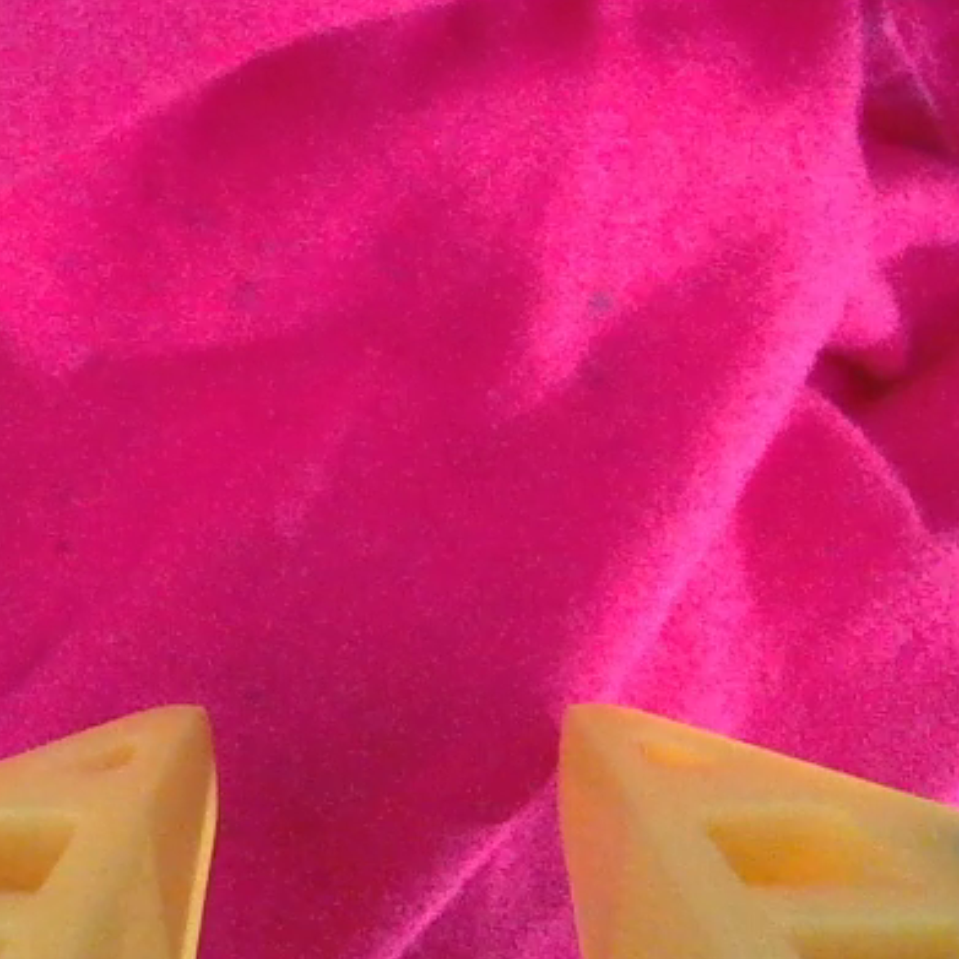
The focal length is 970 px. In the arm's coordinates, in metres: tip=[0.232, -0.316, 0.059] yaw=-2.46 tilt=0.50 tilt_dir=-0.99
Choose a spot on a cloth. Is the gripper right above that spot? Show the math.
Cloth: pixel (378, 280)
Where the gripper would land: (382, 736)
Offset right in the picture ≈ 0.001 m
Offset up in the picture ≈ 0.048 m
Picture right, in the arm's axes = (cos(yaw), sin(yaw)) = (cos(-2.46), sin(-2.46)) = (-0.777, -0.630)
Picture up, in the arm's axes = (-sin(yaw), cos(yaw)) = (0.630, -0.777)
Move = offset right × picture right + offset up × picture up = 0.001 × (-0.777, -0.630) + 0.048 × (0.630, -0.777) = (0.029, -0.038) m
Goal = tip + move = (0.232, -0.316) + (0.029, -0.038) = (0.261, -0.354) m
Distance to move = √(0.029² + (-0.038)²) = 0.048 m
Lined up (within 0.02 m)? 0.048 ≥ 0.02, so no
